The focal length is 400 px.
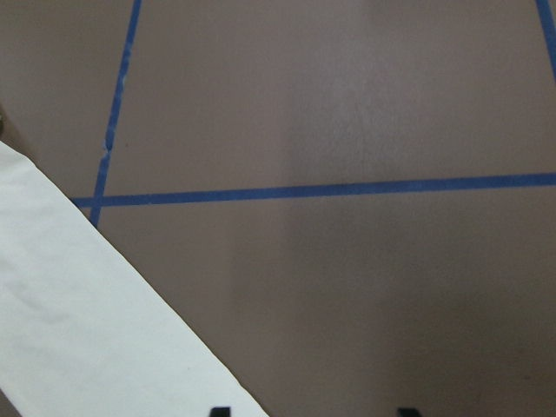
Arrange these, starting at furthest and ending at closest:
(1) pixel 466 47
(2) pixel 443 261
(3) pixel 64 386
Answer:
(1) pixel 466 47 > (3) pixel 64 386 > (2) pixel 443 261

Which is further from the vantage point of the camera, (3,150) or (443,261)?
(3,150)

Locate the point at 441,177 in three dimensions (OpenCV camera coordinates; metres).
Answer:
(0.128, -0.023, 0.316)

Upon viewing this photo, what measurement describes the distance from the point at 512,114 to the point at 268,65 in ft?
0.71

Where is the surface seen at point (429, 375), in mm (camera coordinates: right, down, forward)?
(103, 115, 274)

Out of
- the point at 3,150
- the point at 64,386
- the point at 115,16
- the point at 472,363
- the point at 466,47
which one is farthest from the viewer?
the point at 115,16

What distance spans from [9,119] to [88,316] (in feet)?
0.80

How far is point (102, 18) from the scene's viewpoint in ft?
1.48

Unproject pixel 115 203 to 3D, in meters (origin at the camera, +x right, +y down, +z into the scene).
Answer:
(-0.150, -0.003, 0.368)

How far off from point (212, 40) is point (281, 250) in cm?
23.2

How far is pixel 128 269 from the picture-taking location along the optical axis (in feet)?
1.12

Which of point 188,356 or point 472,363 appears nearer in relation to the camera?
point 472,363

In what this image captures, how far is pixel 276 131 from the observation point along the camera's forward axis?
0.36 meters

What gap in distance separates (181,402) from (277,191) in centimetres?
17.9

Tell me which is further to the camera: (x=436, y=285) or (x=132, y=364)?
(x=132, y=364)

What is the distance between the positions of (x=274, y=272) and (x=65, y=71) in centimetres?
32.5

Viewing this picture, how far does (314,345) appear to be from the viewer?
295 mm

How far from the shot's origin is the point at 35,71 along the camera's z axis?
1.461 ft

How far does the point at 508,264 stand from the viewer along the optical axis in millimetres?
287

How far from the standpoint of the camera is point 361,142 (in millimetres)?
339

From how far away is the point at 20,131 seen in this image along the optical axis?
1.378 feet

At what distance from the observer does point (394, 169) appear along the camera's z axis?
326 mm

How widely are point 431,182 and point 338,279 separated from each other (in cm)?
10.6
